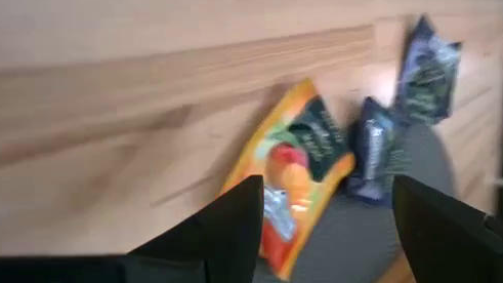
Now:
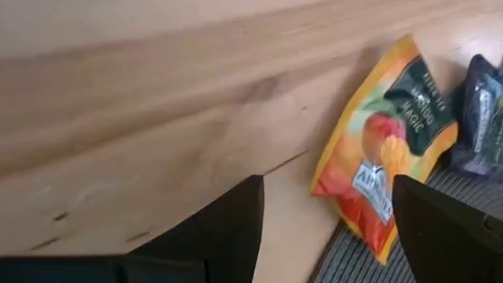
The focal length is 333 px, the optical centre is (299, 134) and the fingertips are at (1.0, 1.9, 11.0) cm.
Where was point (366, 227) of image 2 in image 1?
[268, 245]
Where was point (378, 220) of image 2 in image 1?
[279, 240]
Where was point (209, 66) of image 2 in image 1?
[124, 95]
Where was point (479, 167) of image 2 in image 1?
[373, 193]
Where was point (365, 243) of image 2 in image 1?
[266, 260]
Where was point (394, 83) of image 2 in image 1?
[297, 118]
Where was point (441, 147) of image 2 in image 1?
[338, 174]
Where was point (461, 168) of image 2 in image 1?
[356, 193]
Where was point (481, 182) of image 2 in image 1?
[375, 206]
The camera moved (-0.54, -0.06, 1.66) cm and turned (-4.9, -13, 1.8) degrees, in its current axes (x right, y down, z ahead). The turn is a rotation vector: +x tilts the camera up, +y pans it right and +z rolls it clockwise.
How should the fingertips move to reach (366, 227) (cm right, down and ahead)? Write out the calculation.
Same point in image 1: (268, 245)
Lens distortion: small
With the camera's turn undone = (268, 245) rotated by (4.9, 13, -1.8) degrees = (347, 214)
Disparity in x = 347 - 366 = -19 px
Pixels from centre = 347 - 299 = 48 px
Depth = (focal length * move right - pixels from centre * move ahead) / disparity = (333 * (-0.54) - 48 * 1.66) / (-19) = (-179.82 - 79.68) / (-19) = -259.5 / (-19) = 13.7 cm
Right of the camera = (x - centre x) * depth / focal length = (366 - 299) * 13.7 / 333 = 2.8 cm
Down from the camera = (y - centre y) * depth / focal length = (227 - 134) * 13.7 / 333 = 3.8 cm
From the fingertips = (right, down, depth) - fingertips = (2.8, 3.8, 13.7) - (1.0, 1.9, 11.0) = (1.8, 1.9, 2.7) cm
Between the fingers? no
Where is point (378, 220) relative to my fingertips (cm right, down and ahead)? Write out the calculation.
Same point in image 1: (279, 240)
Lens distortion: small, but the point shifts too little to triangulate reliably
Depth by eye ~ 13.5 cm
Right of the camera = (x - centre x) * depth / focal length = (378 - 299) * 13.5 / 333 = 3.2 cm
Down from the camera = (y - centre y) * depth / focal length = (220 - 134) * 13.5 / 333 = 3.5 cm
From the fingertips = (right, down, depth) - fingertips = (3.2, 3.5, 13.5) - (1.0, 1.9, 11.0) = (2.2, 1.6, 2.5) cm
Between the fingers? no
